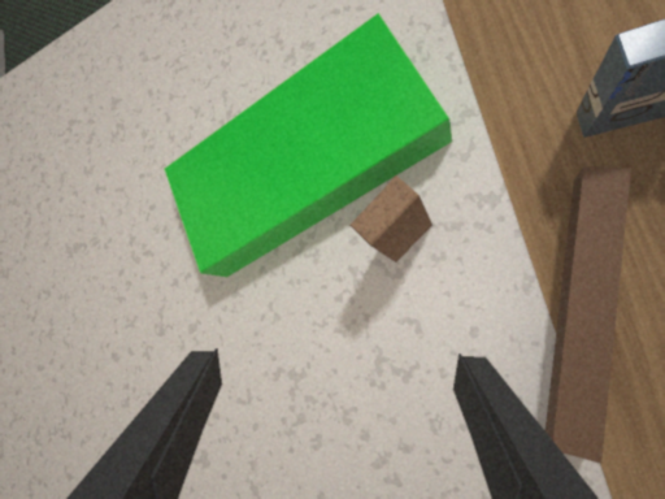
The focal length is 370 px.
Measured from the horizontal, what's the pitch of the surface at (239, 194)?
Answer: ~0 deg.
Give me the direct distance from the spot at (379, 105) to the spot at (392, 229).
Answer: ~0.078 metres.
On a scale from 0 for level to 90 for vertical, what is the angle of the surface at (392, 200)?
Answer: ~0 deg.
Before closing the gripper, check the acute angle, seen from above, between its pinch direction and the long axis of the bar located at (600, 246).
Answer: ~80 deg.
